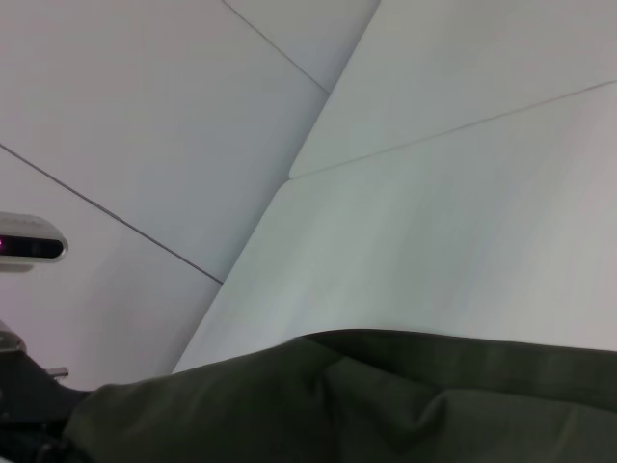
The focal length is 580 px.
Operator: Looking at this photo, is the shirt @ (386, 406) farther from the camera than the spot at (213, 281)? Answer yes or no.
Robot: No.
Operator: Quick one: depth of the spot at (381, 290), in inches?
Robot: Roughly 22.6 in from the viewpoint.
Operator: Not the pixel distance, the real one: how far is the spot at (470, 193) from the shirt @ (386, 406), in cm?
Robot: My estimate is 22.9 cm.
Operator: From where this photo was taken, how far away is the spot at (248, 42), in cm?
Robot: It's 101.4 cm away.
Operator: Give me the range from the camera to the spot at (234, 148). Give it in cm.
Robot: 99.6 cm.
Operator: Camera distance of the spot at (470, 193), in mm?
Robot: 551 mm or so.
